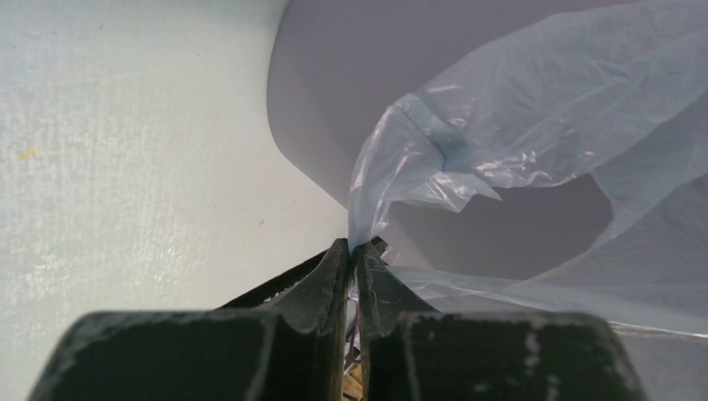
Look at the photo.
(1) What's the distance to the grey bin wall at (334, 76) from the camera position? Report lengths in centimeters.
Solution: Roughly 18.3 cm.
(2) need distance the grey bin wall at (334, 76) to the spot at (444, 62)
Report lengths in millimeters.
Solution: That's roughly 57 mm.
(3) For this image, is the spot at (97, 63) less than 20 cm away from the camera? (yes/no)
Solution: yes
